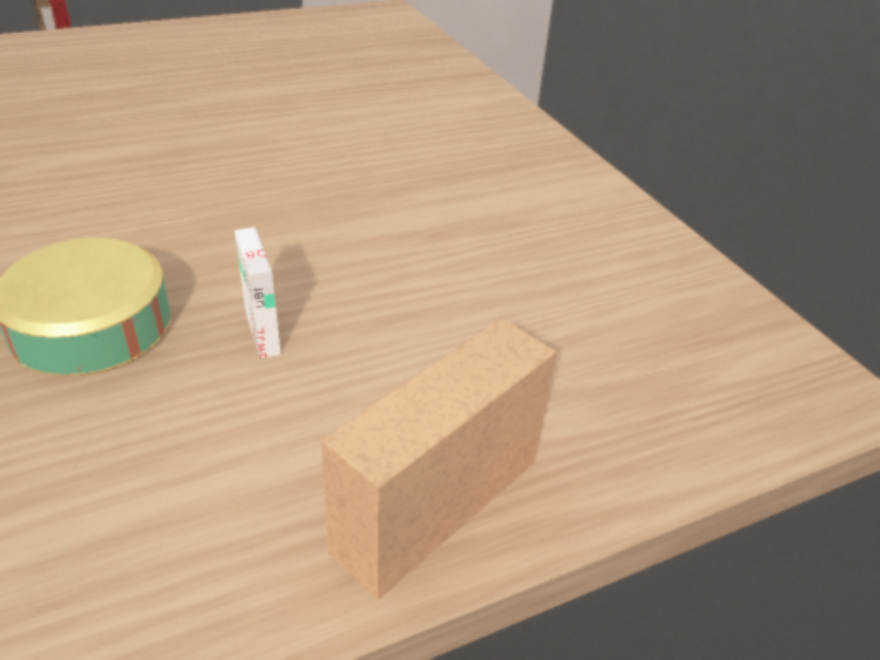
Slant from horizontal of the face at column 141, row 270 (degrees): 0
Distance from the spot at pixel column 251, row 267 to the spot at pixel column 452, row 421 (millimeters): 152
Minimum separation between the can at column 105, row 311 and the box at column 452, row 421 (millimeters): 161
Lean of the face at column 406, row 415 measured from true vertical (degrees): 90
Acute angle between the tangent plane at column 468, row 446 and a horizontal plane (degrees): 90
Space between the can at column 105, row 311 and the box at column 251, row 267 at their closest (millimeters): 41
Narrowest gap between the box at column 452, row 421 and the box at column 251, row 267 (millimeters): 115
